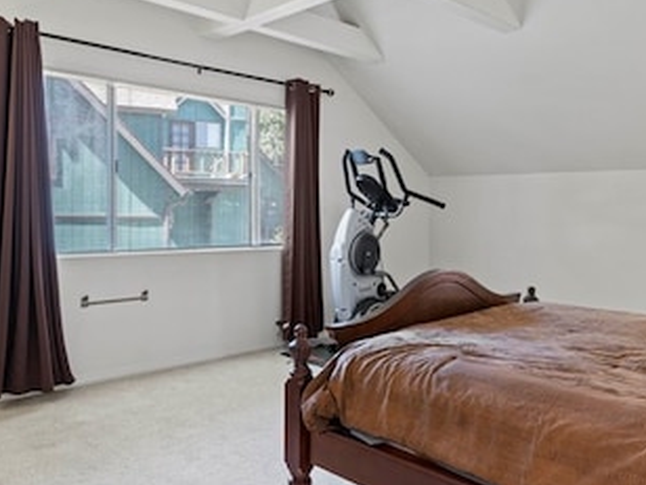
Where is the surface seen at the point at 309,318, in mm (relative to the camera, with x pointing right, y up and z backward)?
(-107, -589, -4886)

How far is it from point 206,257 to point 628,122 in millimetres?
3157

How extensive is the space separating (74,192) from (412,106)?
9.26 feet

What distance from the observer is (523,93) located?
449 cm

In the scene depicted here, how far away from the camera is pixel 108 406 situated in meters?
3.43

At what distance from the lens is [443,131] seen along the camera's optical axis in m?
5.33

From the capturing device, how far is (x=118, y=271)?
3.99 meters

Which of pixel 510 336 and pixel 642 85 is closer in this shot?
pixel 510 336

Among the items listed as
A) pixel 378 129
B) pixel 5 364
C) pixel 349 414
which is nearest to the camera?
pixel 349 414

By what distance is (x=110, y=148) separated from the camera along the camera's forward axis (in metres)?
3.99

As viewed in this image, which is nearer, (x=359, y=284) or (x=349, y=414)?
(x=349, y=414)

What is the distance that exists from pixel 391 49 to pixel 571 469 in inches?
147

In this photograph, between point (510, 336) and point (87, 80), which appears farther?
point (87, 80)

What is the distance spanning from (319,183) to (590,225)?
2.21m

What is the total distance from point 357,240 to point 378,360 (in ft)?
8.00

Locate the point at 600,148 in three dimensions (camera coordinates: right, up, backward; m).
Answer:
(2.11, 0.72, -4.64)

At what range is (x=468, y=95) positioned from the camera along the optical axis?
4766 millimetres

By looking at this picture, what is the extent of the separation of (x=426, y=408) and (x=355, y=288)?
266 centimetres

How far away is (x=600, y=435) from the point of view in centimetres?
157

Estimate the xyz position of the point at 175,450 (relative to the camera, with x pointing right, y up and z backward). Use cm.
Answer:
(-67, -93, -281)

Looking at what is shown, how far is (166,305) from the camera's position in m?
4.26

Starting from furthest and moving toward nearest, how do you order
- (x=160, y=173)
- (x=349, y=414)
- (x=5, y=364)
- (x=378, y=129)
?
1. (x=378, y=129)
2. (x=160, y=173)
3. (x=5, y=364)
4. (x=349, y=414)

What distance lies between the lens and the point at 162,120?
14.0 feet
